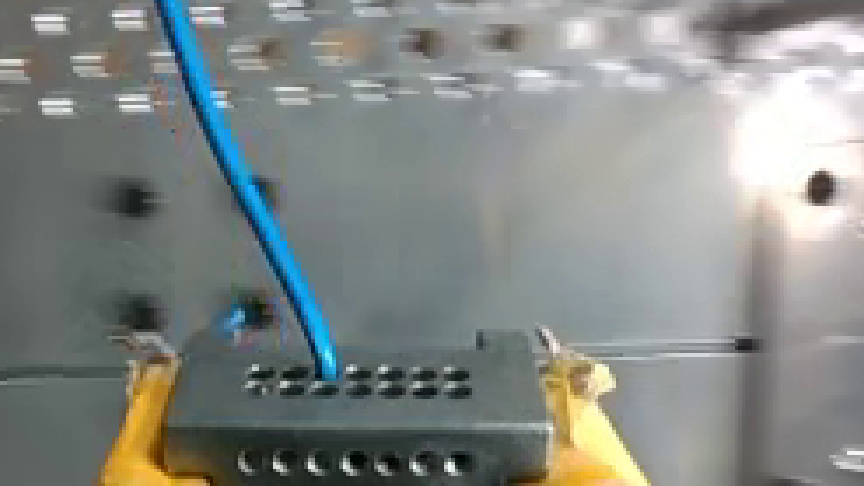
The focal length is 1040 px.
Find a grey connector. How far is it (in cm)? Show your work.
Pixel: (351, 431)
Edges: (169, 416), (547, 416)
Size in the image = 547 - 169 = 378 px
Physical size ≈ 4.4 cm
Distance from the camera = focal length · physical size / size in the image = 1040 · 4.4 / 378 = 12.1 cm
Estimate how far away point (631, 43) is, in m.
0.257
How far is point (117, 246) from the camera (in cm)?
27.5
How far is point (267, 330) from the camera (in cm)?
27.8
